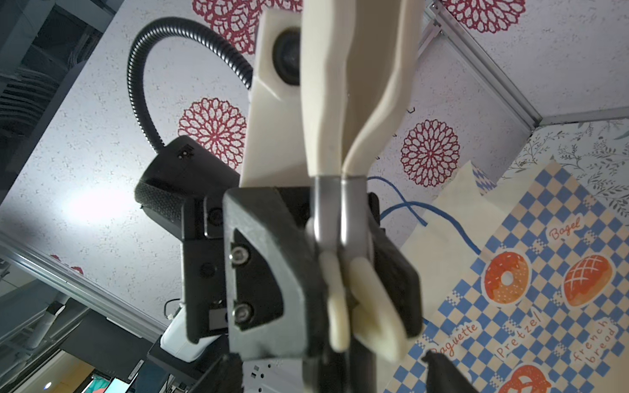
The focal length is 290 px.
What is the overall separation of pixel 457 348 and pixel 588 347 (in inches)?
5.17

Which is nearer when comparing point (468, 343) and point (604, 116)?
point (468, 343)

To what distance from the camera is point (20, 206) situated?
708mm

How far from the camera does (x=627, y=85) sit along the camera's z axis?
1.644 feet

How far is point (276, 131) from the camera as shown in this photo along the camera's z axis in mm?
130

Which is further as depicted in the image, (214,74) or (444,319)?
(214,74)

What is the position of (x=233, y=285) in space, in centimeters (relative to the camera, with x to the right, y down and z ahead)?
(-3.1, 3.2, 11.1)

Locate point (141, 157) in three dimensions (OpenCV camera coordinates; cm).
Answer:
(-40.9, -8.5, 71.3)

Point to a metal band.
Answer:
(339,206)

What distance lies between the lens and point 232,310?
4.40 inches

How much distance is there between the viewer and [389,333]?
0.06 m

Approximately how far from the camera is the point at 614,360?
250 mm

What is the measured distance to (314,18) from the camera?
70 mm

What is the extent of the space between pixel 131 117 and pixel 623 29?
3.184 feet

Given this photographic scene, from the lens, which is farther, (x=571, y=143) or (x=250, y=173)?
(x=571, y=143)

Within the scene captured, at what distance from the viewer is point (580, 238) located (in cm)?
24.4

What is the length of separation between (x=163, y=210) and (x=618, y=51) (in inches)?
28.97

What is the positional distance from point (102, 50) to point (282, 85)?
0.75 meters
